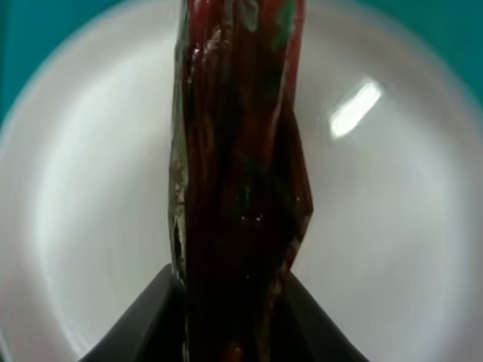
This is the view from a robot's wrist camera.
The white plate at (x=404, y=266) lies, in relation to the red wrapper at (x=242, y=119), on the right side of it in the image.
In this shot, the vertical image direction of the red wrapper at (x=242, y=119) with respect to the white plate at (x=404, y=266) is up.
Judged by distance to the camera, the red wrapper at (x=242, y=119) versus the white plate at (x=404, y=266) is closer.
